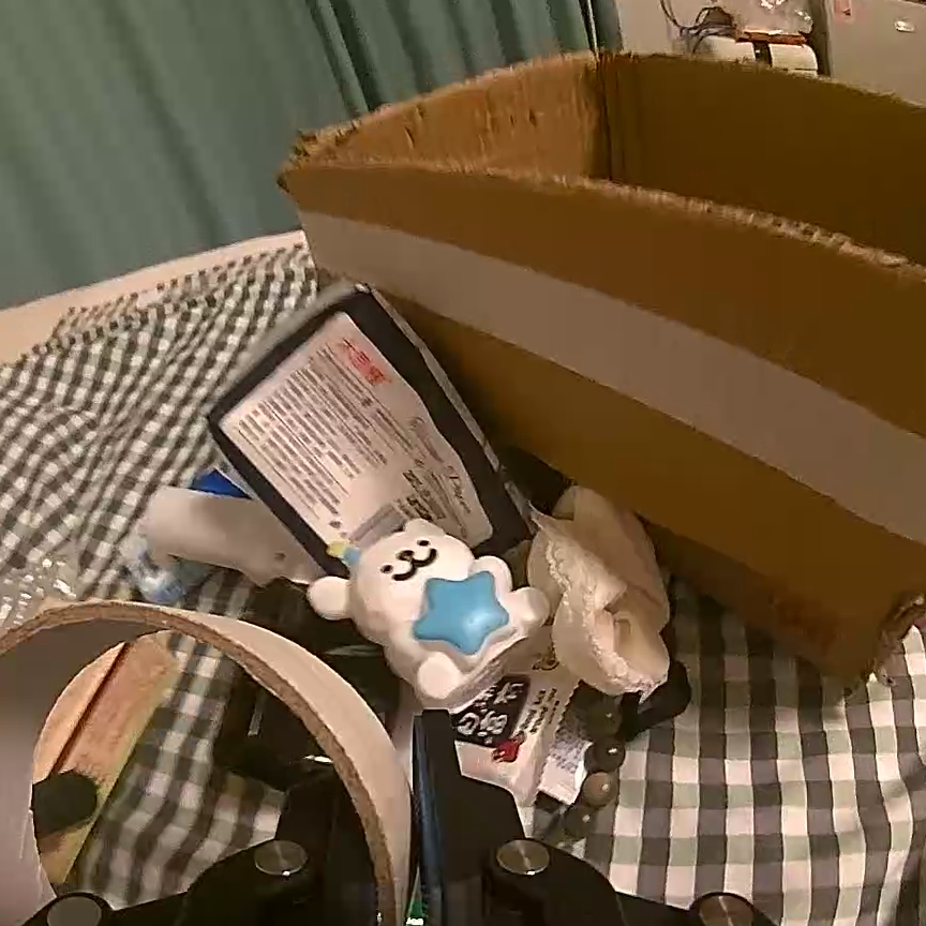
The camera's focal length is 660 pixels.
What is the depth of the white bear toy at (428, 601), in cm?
21.8
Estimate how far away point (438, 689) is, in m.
0.194
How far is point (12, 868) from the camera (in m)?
0.122
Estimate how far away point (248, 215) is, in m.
1.505
